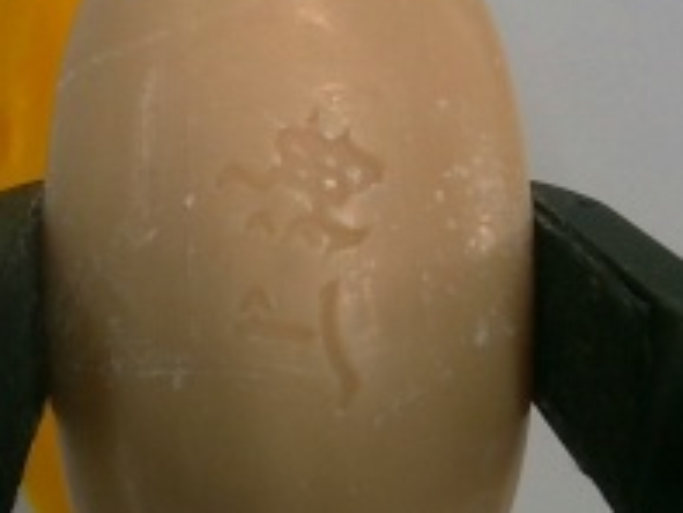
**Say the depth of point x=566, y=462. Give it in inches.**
Measured from the camera, point x=566, y=462 is 7.1 inches away.

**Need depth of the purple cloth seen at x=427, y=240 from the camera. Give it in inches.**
I can't find the purple cloth in this picture.

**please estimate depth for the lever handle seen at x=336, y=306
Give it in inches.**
I don't see any lever handle in this image.

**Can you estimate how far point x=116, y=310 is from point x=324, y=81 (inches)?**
Measured in 3D, the distance from point x=324, y=81 to point x=116, y=310 is 1.2 inches.

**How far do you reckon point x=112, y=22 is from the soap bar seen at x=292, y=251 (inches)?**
The vector from point x=112, y=22 to the soap bar seen at x=292, y=251 has a length of 1.2 inches.

